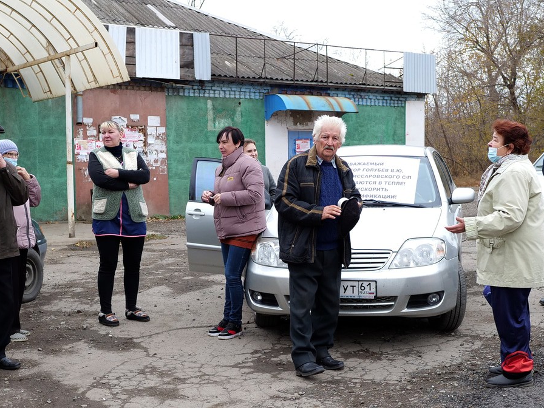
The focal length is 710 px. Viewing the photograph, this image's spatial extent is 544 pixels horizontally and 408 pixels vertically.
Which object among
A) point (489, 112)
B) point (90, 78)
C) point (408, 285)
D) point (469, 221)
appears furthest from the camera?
point (489, 112)

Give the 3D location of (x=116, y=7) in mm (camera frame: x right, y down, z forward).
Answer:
(-4308, -5468, 20178)

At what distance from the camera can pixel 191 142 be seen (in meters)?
17.8

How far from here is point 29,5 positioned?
12938 mm

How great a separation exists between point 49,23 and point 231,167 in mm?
8683

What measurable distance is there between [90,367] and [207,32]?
15.2 m

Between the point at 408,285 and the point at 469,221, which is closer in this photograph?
the point at 469,221

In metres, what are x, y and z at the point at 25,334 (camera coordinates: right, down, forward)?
(-2.12, 1.13, 6.28)

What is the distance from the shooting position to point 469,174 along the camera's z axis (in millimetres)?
33661

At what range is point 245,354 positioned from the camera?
5.61 m

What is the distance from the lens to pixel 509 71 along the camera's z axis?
31.5 m

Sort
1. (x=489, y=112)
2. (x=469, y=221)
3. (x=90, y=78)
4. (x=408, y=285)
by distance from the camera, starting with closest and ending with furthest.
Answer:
(x=469, y=221) → (x=408, y=285) → (x=90, y=78) → (x=489, y=112)

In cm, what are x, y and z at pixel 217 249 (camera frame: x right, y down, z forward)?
(-51, 42, 675)

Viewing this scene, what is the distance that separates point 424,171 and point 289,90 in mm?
13010

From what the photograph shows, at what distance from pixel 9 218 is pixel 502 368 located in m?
3.60

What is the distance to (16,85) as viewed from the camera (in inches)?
621

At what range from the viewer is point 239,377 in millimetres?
4998

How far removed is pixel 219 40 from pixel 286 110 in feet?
10.8

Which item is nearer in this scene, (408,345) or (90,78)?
(408,345)

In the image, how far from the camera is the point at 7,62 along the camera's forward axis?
1514 cm

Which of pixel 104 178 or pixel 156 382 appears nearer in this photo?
pixel 156 382

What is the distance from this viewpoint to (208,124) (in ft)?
59.1

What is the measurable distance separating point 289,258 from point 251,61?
15.6 m
